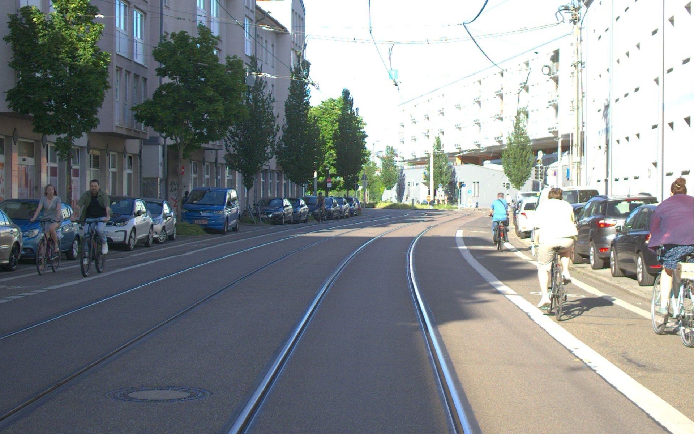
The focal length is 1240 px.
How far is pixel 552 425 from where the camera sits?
27.5 feet

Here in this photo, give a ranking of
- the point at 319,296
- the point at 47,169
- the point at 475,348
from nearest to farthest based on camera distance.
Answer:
1. the point at 475,348
2. the point at 319,296
3. the point at 47,169

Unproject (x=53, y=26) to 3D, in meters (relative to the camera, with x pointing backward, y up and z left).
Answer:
(-33.54, 5.01, 7.89)

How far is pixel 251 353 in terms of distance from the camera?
39.1ft

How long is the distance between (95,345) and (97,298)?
548 cm

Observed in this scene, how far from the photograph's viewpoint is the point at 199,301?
57.7 feet

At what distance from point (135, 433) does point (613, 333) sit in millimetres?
7802

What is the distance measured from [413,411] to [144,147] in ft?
151

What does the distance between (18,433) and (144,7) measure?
4270 cm

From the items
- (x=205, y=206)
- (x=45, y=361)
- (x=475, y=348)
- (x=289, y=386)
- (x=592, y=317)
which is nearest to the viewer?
(x=289, y=386)

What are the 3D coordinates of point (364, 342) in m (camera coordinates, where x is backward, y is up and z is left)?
(-12.98, -1.35, -0.21)

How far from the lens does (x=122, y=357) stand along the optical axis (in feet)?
37.3

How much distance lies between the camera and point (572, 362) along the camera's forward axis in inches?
458

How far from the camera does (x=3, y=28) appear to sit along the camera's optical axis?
35119mm

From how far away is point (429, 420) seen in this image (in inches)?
335

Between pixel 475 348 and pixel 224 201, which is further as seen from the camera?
pixel 224 201

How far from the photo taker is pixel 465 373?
10.6 metres

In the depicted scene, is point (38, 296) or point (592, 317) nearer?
point (592, 317)

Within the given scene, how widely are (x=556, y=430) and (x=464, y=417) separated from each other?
0.75 meters

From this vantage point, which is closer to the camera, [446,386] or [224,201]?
[446,386]

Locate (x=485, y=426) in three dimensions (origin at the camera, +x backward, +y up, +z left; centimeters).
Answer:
(-824, -141, -93)

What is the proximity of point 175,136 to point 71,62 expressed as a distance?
23.9 meters

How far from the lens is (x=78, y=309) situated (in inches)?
642
